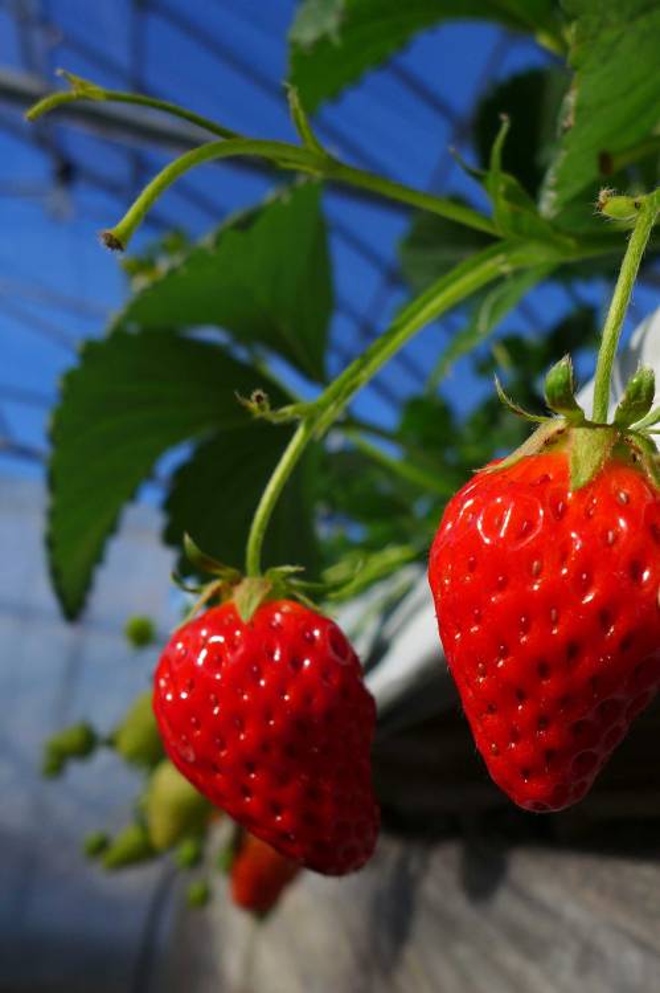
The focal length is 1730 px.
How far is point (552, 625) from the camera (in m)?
0.212
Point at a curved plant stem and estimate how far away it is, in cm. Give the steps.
Location: (263, 151)
Edges: (33, 107), (494, 227)
Apparent span = √((494 − 33)² + (227 − 107)²) = 476 px
True span ≈ 7.0 cm
Distance = focal length × true span / apparent span = 1730 × 7.0 / 476 = 25.4 cm
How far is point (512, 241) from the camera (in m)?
0.276
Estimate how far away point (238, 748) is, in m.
0.265
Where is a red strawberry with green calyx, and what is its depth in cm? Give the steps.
Location: (273, 726)
Edges: (212, 609), (349, 871)
Apparent span = √((349 − 212)² + (871 − 609)²) = 296 px
True span ≈ 4.6 cm
Distance = focal length × true span / apparent span = 1730 × 4.6 / 296 = 26.9 cm
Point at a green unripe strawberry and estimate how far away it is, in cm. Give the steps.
Location: (173, 808)
Edges: (165, 759), (176, 842)
Apparent span = √((176 − 165)² + (842 − 759)²) = 84 px
True span ≈ 2.6 cm
Distance = focal length × true span / apparent span = 1730 × 2.6 / 84 = 53.5 cm
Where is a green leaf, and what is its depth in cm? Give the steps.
Location: (127, 434)
Edges: (50, 569), (193, 342)
Apparent span = √((193 − 50)² + (569 − 342)²) = 268 px
True span ≈ 5.7 cm
Distance = focal length × true span / apparent span = 1730 × 5.7 / 268 = 36.8 cm
